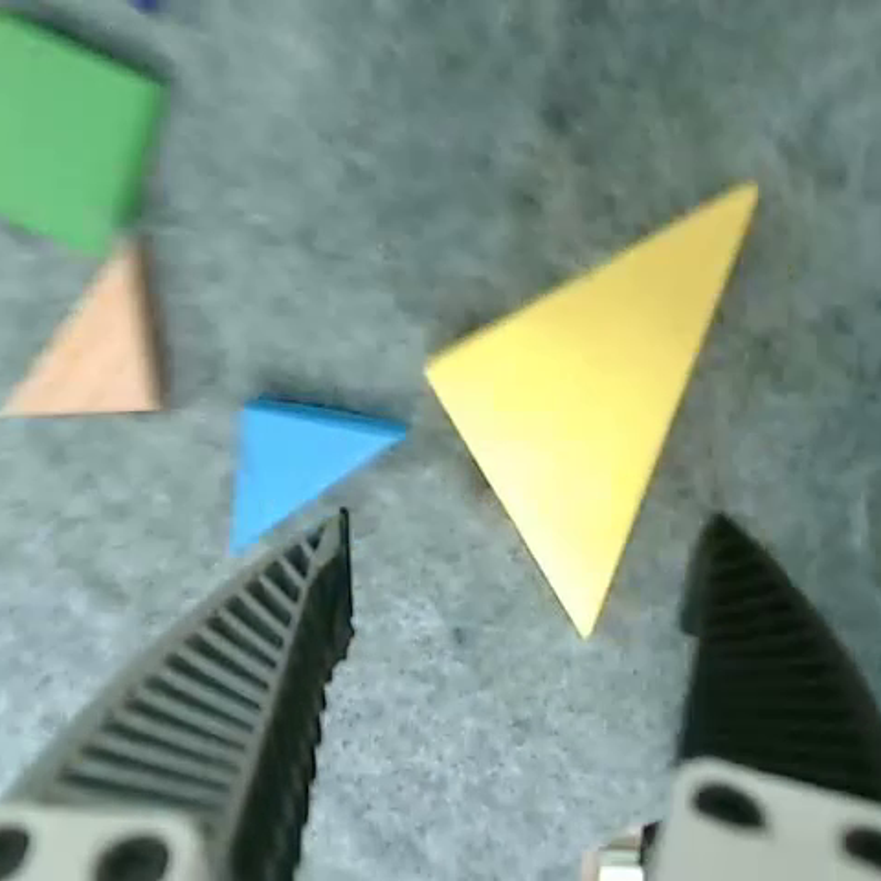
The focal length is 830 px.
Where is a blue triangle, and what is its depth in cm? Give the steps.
Pixel: (298, 465)
Edge pixels: (257, 399), (322, 493)
Size in the image = √((322 - 257)² + (493 - 399)²) = 114 px
Real size ≈ 2.2 cm
Depth = focal length × real size / size in the image = 830 × 2.2 / 114 = 16.0 cm
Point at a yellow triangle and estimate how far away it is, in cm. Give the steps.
Pixel: (602, 386)
Edge pixels: (470, 334), (675, 413)
Size in the image = √((675 - 470)² + (413 - 334)²) = 220 px
Real size ≈ 4.2 cm
Depth = focal length × real size / size in the image = 830 × 4.2 / 220 = 15.8 cm
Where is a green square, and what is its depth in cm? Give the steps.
Pixel: (48, 129)
Edge pixels: (13, 220), (83, 47)
Size in the image = √((83 - 13)² + (220 - 47)²) = 187 px
Real size ≈ 3.3 cm
Depth = focal length × real size / size in the image = 830 × 3.3 / 187 = 14.6 cm
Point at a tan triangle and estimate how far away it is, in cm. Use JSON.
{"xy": [98, 351], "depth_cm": 15.9}
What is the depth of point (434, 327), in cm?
16.2
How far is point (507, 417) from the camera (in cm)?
16.0
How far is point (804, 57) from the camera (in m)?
0.14
